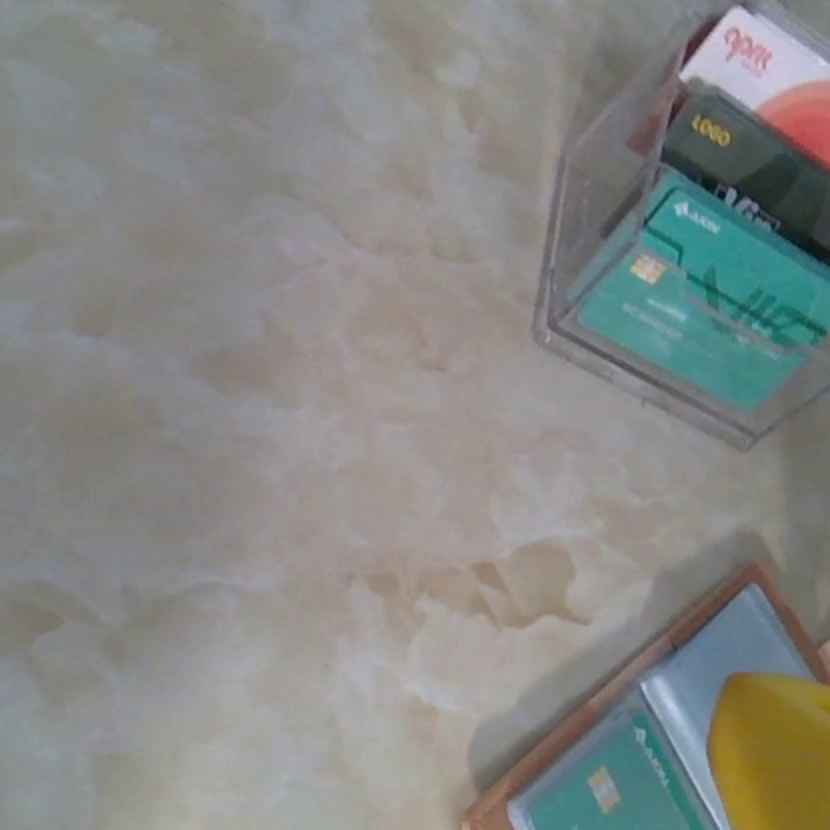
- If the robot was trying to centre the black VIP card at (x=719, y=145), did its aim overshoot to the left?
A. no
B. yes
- B
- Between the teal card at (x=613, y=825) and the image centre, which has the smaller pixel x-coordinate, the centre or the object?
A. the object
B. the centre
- B
